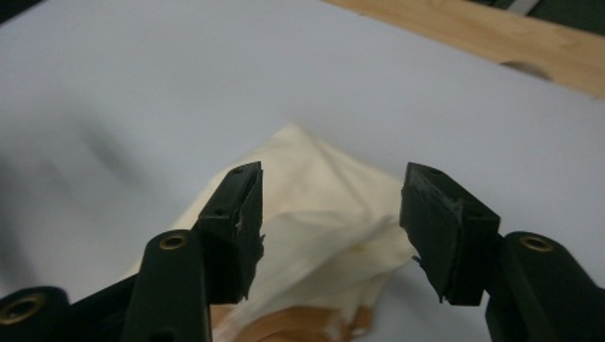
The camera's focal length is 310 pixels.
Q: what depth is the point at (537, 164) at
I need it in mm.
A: That's 198 mm.
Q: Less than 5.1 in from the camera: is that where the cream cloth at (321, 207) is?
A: No
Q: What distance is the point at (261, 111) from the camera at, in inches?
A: About 10.0 in from the camera.
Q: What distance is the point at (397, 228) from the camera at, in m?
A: The camera is 0.188 m from the point at (397, 228).
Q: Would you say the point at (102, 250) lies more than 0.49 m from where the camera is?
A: No
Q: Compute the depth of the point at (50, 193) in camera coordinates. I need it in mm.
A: It's about 241 mm away.
